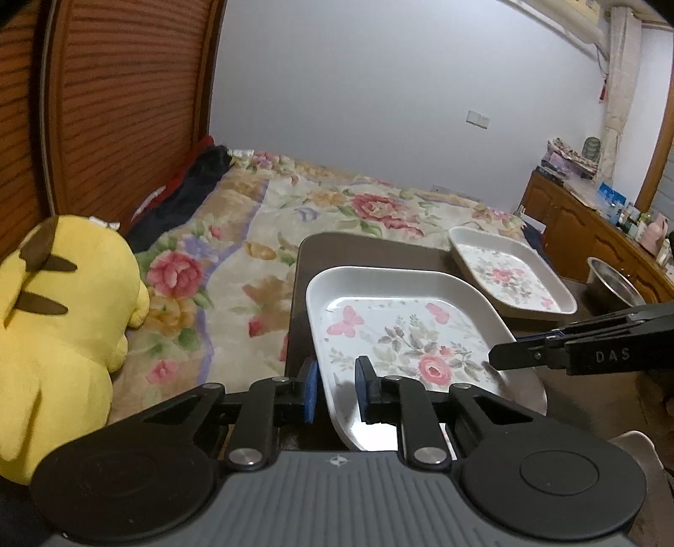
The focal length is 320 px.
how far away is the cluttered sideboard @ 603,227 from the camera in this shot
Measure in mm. about 1250 mm
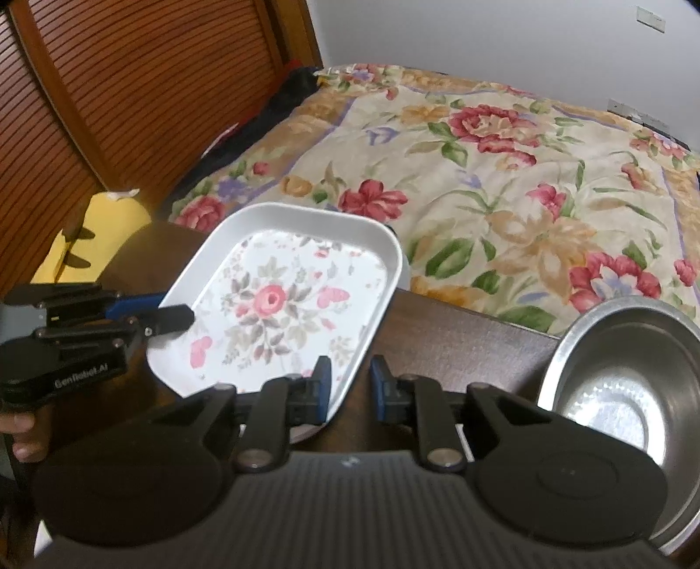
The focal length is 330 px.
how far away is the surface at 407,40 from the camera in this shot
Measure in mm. about 1368 mm
